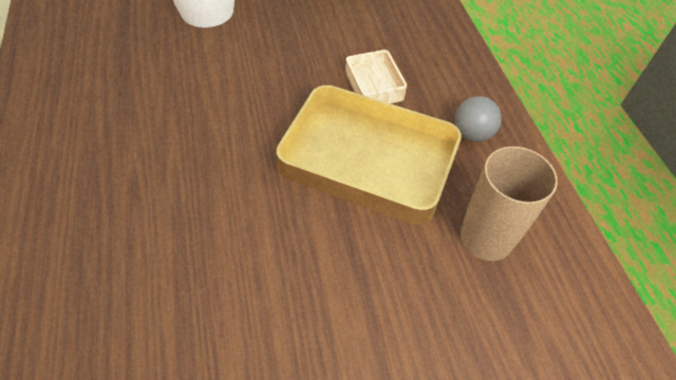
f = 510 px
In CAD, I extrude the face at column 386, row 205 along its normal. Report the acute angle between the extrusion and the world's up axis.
90 degrees
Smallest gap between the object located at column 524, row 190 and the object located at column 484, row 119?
8.2 cm
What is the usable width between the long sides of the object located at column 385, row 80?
5.0 cm
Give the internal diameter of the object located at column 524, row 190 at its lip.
5.6 cm
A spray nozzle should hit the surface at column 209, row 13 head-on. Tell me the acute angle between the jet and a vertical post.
79 degrees
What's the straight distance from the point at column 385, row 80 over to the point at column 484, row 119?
14.3 cm
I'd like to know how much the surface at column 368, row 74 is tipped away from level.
0 degrees
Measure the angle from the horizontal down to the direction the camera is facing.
55 degrees
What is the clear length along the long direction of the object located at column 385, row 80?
6.4 cm
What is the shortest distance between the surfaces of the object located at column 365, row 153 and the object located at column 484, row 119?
0.5 cm
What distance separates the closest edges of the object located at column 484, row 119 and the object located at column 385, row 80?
6.6 cm
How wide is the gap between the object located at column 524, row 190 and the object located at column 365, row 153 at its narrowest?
2.8 cm
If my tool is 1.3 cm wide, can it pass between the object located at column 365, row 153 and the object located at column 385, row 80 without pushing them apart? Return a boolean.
False
